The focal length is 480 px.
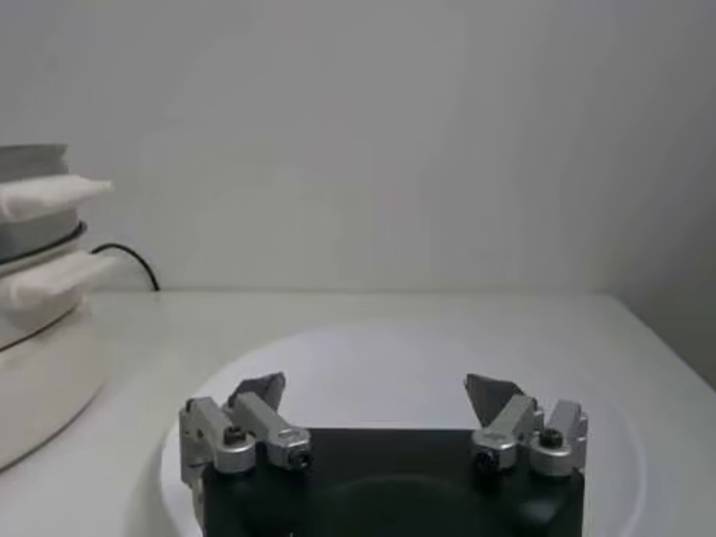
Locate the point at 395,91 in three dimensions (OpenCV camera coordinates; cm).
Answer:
(4.6, -21.3, 57.6)

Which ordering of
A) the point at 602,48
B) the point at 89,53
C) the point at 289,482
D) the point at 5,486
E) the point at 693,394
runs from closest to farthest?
the point at 289,482, the point at 5,486, the point at 693,394, the point at 602,48, the point at 89,53

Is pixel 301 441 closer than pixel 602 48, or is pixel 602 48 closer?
pixel 301 441

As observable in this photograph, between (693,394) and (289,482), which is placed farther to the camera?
(693,394)

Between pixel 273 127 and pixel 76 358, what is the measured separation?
0.356 meters

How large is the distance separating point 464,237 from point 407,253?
77 millimetres

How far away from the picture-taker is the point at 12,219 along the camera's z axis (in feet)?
0.995

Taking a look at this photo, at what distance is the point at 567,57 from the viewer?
54.4cm

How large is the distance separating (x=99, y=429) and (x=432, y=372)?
285 millimetres

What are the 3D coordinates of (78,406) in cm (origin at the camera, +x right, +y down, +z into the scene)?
(-23.1, 11.3, 38.8)

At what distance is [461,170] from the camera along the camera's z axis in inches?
23.50

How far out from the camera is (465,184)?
0.602 metres

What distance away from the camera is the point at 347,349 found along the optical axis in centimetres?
46.2

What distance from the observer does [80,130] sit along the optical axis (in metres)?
0.646

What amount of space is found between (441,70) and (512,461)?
1.677 feet

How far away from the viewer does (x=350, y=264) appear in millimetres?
653

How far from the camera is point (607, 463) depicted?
0.977ft

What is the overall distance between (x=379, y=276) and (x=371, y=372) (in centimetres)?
23.1

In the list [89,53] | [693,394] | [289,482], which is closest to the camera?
[289,482]

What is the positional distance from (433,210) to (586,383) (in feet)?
0.996

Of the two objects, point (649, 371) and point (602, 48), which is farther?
point (602, 48)

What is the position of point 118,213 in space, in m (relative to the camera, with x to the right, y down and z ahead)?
(-0.340, -0.078, 0.673)

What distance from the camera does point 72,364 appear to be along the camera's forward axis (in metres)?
0.382
